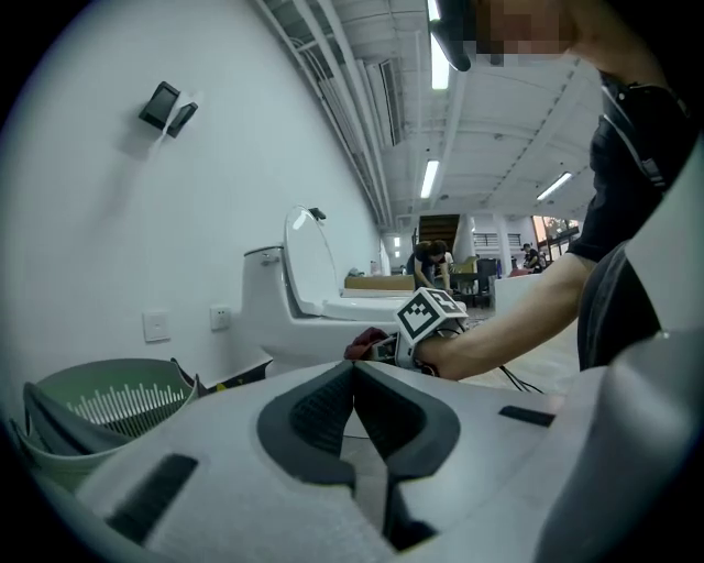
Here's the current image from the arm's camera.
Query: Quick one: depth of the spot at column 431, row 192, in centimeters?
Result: 345.4 cm
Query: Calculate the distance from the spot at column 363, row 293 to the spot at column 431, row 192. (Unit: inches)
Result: 137.8 in
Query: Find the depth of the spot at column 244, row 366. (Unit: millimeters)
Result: 645 mm
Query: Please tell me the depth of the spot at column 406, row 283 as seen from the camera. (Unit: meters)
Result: 1.823 m
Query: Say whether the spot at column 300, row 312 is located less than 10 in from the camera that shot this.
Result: No
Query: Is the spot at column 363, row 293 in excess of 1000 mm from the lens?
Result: Yes
